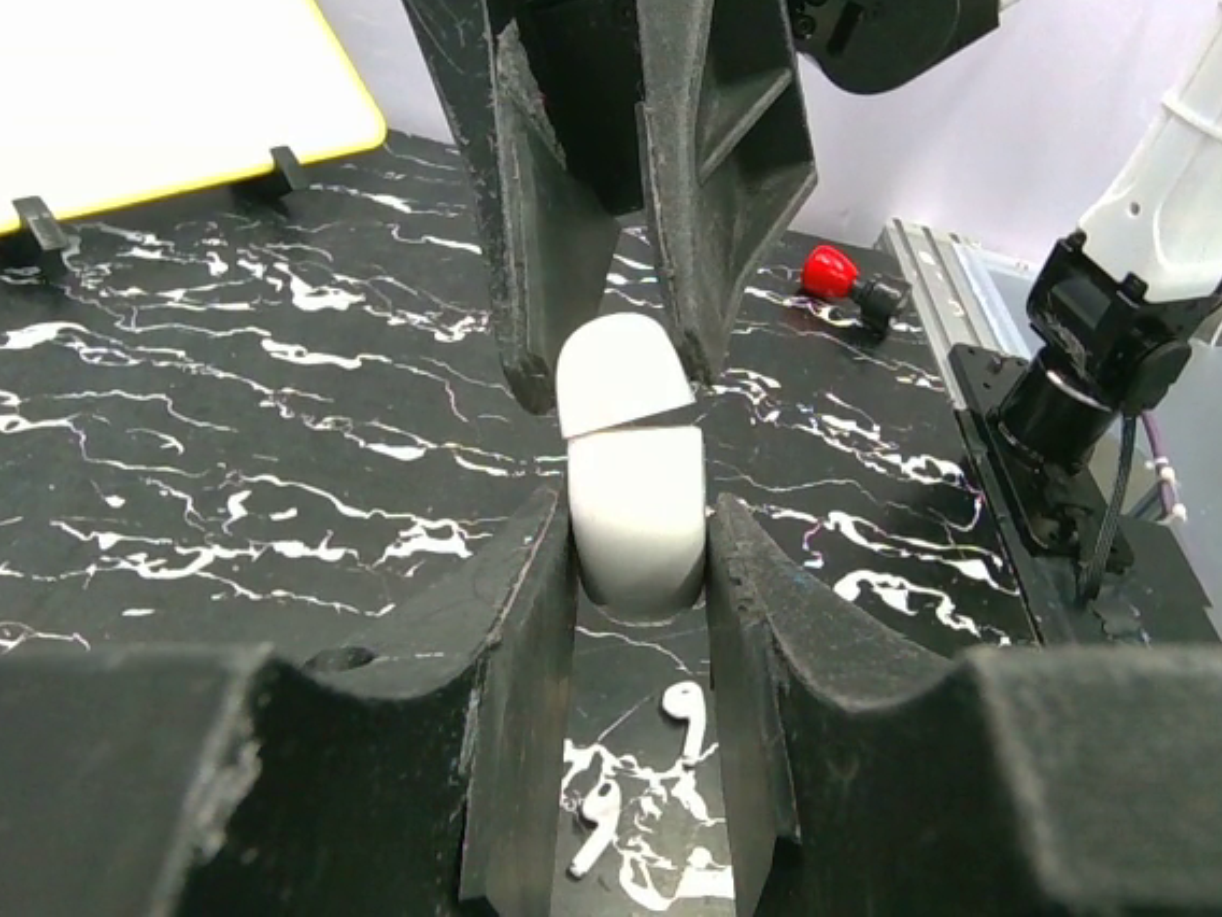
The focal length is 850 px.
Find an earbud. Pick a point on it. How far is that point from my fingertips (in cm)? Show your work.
Where the fingertips would meet: at (641, 513), depth ~ 14.9 cm
Earbud: at (603, 803), depth ~ 31.3 cm
Forward = object depth - fingertip depth = 31.3 - 14.9 = 16.4 cm
Right of the fingertips ~ -1.6 cm
Down from the fingertips ~ 12.9 cm
Straight-line distance = sqrt(forward**2 + right**2 + down**2) = sqrt(16.4**2 + (-1.6)**2 + 12.9**2) = 20.9 cm
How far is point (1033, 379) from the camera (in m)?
0.531
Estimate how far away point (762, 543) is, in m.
0.115
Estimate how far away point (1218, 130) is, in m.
0.391
